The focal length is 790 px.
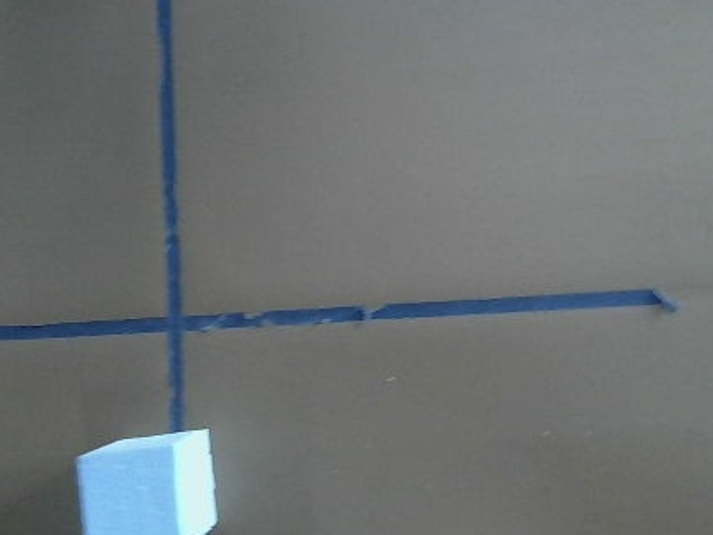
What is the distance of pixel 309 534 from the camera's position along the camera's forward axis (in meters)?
0.51

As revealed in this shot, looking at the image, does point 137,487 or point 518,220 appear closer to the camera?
point 137,487

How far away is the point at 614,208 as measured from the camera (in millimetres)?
499

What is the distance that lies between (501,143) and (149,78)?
0.24 meters

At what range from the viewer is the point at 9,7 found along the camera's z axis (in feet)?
1.76

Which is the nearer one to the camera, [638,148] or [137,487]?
[137,487]

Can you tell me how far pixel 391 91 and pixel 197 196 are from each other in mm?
145

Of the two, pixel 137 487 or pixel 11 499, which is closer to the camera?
pixel 137 487

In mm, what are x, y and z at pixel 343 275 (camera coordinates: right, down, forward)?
(-8, 5, 512)

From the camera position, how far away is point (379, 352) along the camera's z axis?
50.9 centimetres

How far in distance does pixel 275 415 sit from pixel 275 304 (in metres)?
0.07

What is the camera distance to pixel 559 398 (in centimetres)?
49.7

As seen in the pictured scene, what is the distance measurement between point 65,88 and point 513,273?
0.32 meters

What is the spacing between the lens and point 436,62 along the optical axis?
511 mm

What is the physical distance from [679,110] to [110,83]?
0.37 meters

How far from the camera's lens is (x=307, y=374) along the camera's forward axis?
1.680 feet

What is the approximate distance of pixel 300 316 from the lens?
1.685ft

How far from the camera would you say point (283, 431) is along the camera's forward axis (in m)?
0.51

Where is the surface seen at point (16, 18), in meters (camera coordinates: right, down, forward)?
(-0.236, -0.173, 0.537)

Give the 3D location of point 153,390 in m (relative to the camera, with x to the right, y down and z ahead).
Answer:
(-0.133, 0.080, 0.520)

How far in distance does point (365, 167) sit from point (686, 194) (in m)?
0.20
